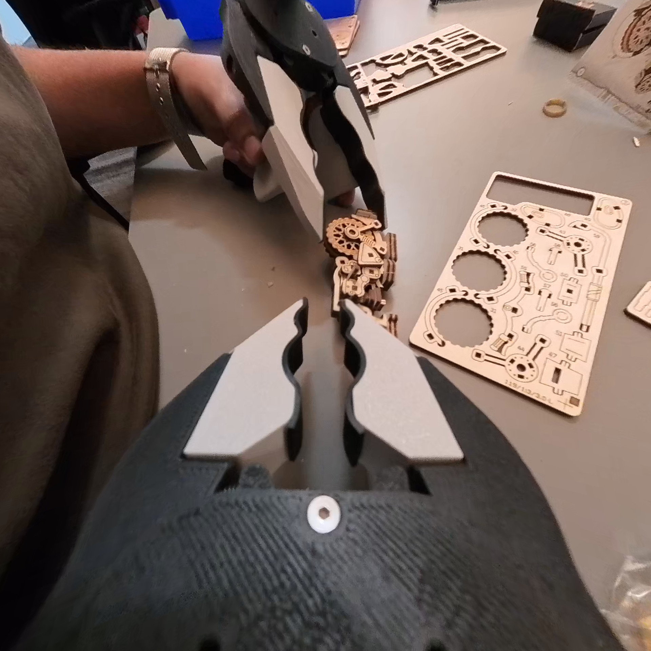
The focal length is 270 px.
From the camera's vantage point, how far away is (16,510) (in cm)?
10.3

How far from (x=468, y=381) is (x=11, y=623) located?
22.9 cm

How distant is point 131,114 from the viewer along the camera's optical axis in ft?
0.77

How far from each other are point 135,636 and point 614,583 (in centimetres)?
17.4

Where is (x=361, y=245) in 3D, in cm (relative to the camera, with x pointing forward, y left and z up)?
(17.2, -2.3, 5.0)

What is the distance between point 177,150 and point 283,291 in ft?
0.78

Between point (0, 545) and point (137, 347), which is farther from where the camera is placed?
point (137, 347)

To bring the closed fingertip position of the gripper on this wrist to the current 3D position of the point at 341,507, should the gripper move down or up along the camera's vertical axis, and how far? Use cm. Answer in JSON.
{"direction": "down", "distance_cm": 4.8}

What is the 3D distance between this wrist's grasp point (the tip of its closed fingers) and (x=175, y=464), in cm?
10.7

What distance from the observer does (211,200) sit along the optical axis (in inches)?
10.22

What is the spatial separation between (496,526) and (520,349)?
13.4 centimetres

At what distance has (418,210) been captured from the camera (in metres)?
0.22

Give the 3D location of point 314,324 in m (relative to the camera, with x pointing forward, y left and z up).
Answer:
(0.186, 0.008, 0.001)

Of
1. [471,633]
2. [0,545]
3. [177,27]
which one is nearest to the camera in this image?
[471,633]

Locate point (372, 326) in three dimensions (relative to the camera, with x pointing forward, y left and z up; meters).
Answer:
(0.109, -0.019, 0.000)

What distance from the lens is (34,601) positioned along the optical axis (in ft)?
0.38

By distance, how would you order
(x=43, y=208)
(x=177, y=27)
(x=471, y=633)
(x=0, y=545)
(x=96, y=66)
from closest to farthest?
(x=471, y=633) → (x=0, y=545) → (x=43, y=208) → (x=96, y=66) → (x=177, y=27)

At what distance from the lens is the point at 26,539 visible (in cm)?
11.7

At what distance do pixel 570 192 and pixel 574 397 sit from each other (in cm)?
15.6

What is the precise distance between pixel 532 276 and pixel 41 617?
0.23 m

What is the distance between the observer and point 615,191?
0.20m

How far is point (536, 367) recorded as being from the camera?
15.1cm

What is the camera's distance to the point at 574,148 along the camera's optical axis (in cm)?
22.1

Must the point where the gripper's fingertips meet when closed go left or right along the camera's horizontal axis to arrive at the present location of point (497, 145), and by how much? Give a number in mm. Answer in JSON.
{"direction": "right", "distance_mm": 149}

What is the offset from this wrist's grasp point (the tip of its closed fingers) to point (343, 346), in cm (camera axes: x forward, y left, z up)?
(2.3, -1.2, -2.8)

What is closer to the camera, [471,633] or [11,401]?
[471,633]

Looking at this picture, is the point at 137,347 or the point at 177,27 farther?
the point at 177,27
